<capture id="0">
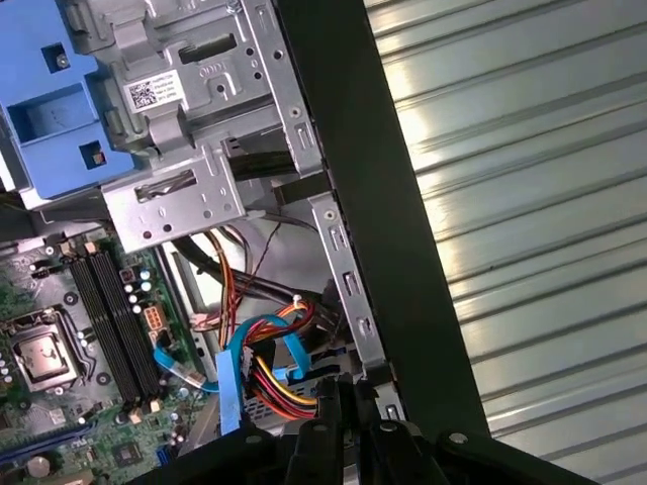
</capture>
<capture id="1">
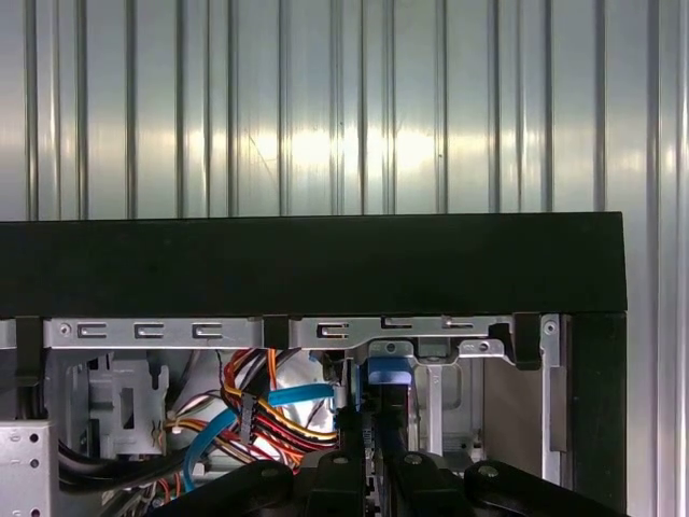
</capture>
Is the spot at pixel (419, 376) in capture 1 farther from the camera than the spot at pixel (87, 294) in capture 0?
nope
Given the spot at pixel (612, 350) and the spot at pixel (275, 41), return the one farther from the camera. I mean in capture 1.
spot at pixel (275, 41)
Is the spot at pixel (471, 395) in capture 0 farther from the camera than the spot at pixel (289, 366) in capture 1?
nope
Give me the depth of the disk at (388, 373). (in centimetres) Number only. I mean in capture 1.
16.4
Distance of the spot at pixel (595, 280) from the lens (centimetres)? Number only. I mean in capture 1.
15.0
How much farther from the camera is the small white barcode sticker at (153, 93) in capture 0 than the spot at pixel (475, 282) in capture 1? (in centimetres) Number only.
2.8
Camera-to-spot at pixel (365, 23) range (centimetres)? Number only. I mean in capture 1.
32.6
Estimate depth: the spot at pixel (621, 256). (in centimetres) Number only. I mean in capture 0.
36.2
